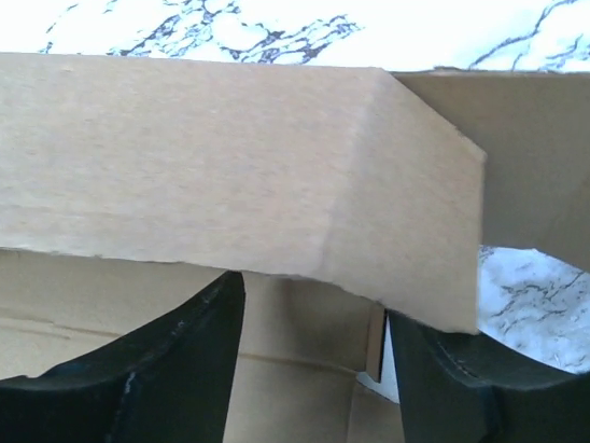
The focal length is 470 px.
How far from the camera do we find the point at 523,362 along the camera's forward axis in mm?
74

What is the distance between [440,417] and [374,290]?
0.025 meters

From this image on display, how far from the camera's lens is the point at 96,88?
99 mm

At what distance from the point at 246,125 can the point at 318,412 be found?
0.119 m

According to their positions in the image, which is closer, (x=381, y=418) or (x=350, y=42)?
(x=381, y=418)

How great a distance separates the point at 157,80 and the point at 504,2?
15.6cm

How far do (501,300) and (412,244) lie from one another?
0.097 metres

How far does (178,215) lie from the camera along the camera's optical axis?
0.275ft

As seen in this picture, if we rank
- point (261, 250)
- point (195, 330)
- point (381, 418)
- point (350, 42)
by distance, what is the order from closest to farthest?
1. point (261, 250)
2. point (195, 330)
3. point (381, 418)
4. point (350, 42)

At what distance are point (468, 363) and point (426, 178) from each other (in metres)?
0.038

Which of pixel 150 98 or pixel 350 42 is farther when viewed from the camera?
pixel 350 42

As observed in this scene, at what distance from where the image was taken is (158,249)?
0.081 m

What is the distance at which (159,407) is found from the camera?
0.081m

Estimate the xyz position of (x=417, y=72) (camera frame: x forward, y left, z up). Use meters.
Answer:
(0.095, -0.025, 0.031)

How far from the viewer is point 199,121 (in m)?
0.092

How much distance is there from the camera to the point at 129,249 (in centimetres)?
8.2

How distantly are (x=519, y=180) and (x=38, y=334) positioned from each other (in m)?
0.189

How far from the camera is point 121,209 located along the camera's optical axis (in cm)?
8.5

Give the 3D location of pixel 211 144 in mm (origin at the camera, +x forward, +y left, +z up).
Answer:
(89, 15, 14)

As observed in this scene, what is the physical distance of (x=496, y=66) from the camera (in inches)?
7.12

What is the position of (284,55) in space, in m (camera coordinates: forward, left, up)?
(0.199, 0.004, 0.070)

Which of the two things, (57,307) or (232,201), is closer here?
(232,201)

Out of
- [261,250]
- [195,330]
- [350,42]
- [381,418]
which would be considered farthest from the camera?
[350,42]
